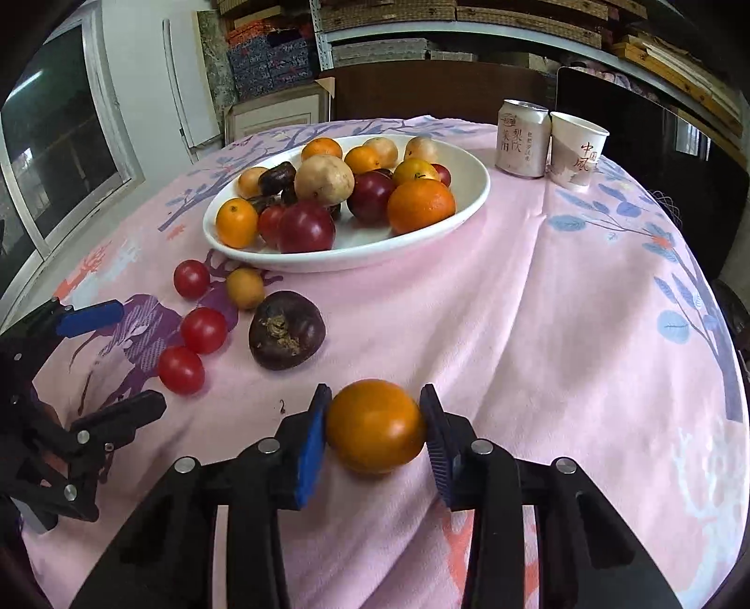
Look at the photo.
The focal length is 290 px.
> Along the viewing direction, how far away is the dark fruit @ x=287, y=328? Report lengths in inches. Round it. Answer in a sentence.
The dark fruit @ x=287, y=328 sits 6 inches from the camera.
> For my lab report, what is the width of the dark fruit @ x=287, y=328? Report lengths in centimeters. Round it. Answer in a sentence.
In reality, the dark fruit @ x=287, y=328 is 4 centimeters wide.
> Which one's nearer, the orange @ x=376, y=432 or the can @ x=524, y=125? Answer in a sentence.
Comparing the orange @ x=376, y=432 and the can @ x=524, y=125, the smaller distance from the camera belongs to the orange.
